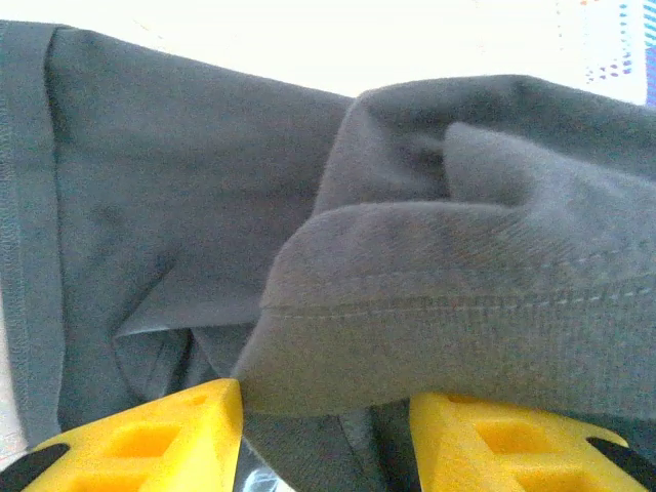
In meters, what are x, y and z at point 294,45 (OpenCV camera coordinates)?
(-0.020, -0.148, 0.293)

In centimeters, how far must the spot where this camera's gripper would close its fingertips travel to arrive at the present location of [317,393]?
0.7

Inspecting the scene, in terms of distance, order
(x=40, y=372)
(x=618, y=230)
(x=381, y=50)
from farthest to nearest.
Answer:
1. (x=381, y=50)
2. (x=40, y=372)
3. (x=618, y=230)

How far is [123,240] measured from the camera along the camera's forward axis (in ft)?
0.666

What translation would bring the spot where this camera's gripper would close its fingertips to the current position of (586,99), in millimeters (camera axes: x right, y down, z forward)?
(67, -73, 10)

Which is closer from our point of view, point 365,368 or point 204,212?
point 365,368

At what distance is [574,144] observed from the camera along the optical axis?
104 mm

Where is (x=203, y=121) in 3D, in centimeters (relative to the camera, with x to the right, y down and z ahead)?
(-6.3, -6.7, 21.4)

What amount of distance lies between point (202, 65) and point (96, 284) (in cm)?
12.7

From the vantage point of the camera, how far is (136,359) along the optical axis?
20.7 cm

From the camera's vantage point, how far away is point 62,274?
18.5cm

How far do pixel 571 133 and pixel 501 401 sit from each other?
0.239 ft

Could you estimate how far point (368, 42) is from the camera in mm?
343

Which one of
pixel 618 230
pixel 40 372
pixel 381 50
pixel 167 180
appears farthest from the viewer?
pixel 381 50

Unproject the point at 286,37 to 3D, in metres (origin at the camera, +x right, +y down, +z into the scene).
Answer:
(-0.026, -0.152, 0.289)

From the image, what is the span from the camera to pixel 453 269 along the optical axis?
2.77 inches

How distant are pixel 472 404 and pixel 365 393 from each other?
2.1 cm

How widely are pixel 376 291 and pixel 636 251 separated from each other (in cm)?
4.1

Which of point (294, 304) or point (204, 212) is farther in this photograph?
point (204, 212)

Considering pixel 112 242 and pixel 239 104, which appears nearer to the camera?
pixel 112 242

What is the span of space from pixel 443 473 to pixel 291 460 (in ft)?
0.142

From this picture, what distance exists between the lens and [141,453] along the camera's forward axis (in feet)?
0.236

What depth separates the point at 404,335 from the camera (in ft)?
0.249

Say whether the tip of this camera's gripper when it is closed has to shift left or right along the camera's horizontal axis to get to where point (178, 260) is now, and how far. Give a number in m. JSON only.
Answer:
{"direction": "left", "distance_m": 0.078}

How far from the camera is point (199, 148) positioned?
0.213 meters

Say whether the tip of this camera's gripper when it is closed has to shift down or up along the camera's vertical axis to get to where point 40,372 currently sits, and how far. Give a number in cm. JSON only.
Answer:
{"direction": "down", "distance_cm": 2.2}

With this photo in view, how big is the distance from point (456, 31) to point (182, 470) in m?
0.487
